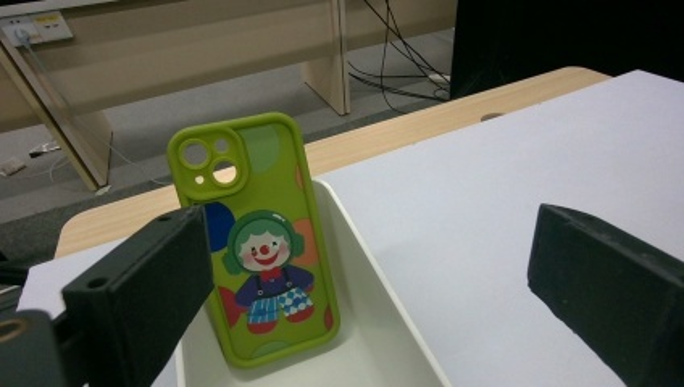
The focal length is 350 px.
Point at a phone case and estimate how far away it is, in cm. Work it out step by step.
Location: (275, 313)
Endpoints: (227, 121), (286, 356)
Size in the image = sqrt((286 - 227)^2 + (356 - 121)^2) = 242 px
Physical size: about 14.9 cm
Distance from the camera = focal length * physical size / size in the image = 350 * 14.9 / 242 = 21.5 cm
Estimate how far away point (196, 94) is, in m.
2.22
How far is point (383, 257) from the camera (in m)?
0.29
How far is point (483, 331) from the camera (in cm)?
23.5
